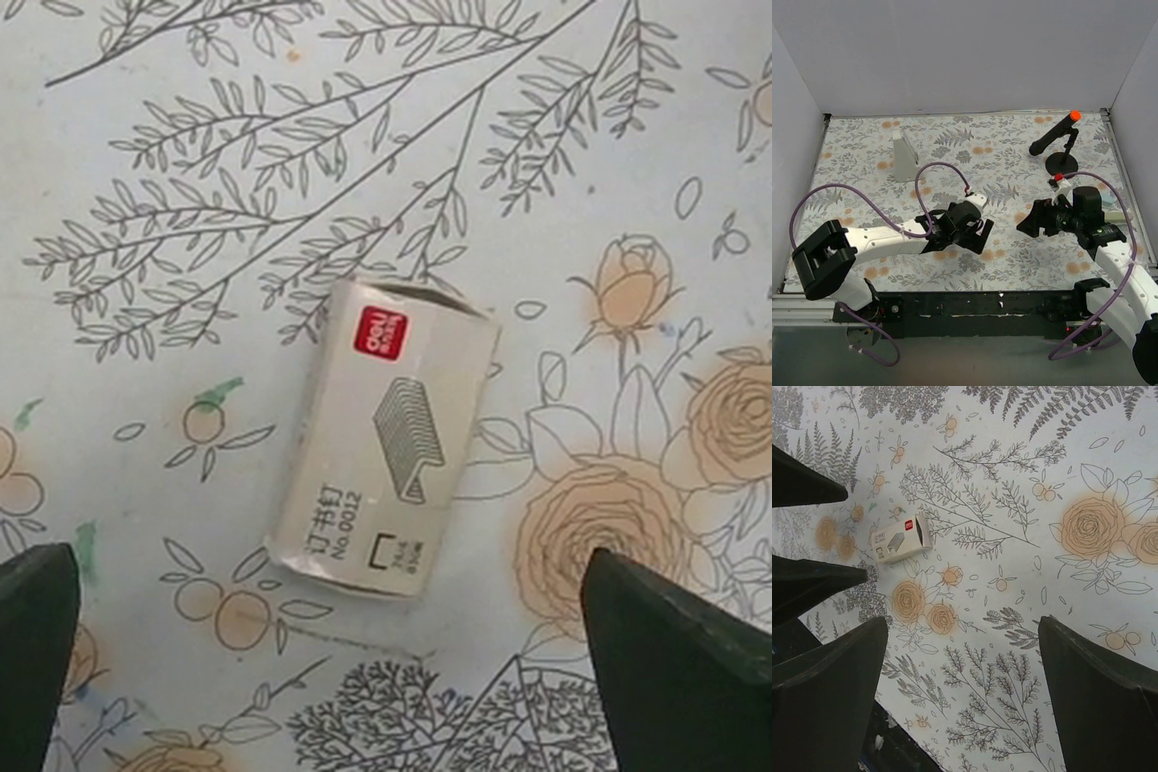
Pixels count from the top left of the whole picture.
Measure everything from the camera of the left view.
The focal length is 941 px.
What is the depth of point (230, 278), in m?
0.182
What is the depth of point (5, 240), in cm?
17.6
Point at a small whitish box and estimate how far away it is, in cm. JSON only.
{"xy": [386, 438], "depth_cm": 17.3}
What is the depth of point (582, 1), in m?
0.180
